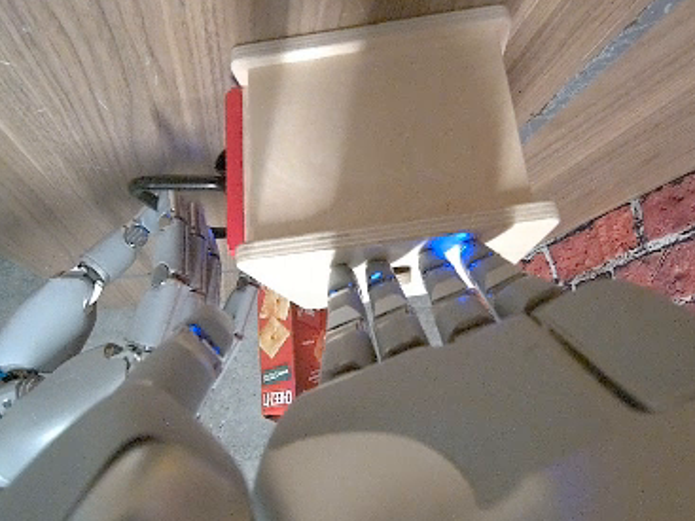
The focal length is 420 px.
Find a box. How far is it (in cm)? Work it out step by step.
Location: (377, 122)
Edge pixels: (242, 182), (519, 139)
Apparent span = √((519 - 242)² + (182 - 139)²) = 280 px
Actual span ≈ 12.5 cm
Depth = focal length · actual span / apparent span = 420 · 12.5 / 280 = 18.8 cm
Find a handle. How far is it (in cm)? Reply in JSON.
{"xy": [169, 186], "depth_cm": 25.2}
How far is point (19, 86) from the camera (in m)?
0.24
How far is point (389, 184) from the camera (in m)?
0.18
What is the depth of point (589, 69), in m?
0.27
